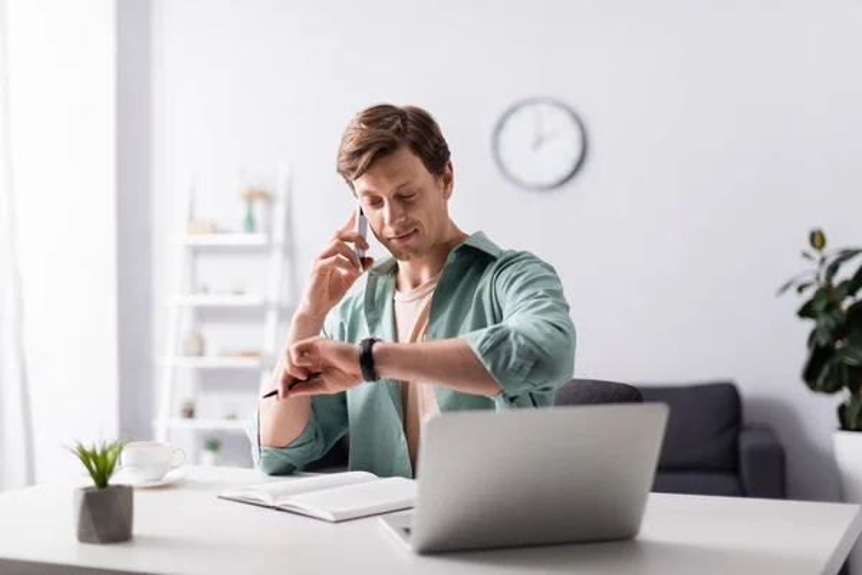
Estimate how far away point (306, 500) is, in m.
1.33
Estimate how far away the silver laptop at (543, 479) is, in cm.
102.1
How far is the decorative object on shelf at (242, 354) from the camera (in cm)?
434.8
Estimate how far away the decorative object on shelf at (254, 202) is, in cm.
442.2
